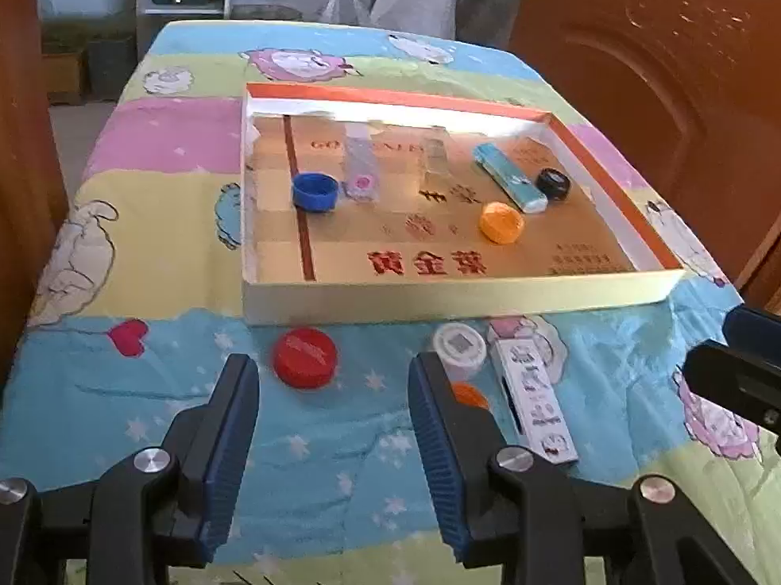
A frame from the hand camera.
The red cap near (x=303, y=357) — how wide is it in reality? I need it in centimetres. Around 3.0 centimetres.
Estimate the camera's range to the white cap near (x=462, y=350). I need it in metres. Around 0.238 metres.
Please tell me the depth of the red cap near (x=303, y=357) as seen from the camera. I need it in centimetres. Around 22.2 centimetres.
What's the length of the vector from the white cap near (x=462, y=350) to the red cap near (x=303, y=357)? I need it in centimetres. Around 8.1 centimetres.
